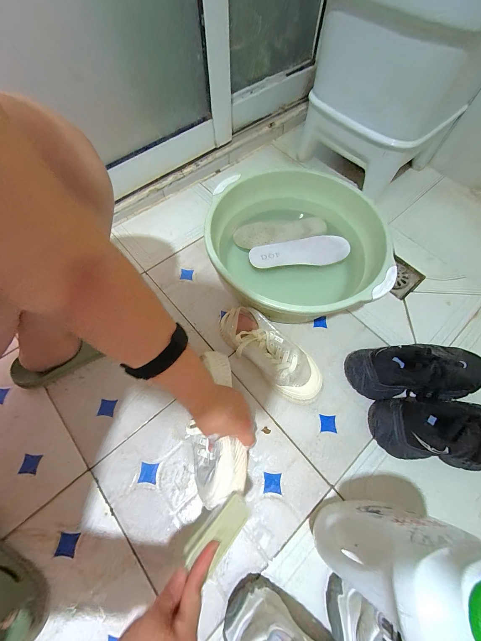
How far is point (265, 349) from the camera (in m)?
0.465
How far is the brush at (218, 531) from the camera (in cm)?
31.8
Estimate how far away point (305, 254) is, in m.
0.567
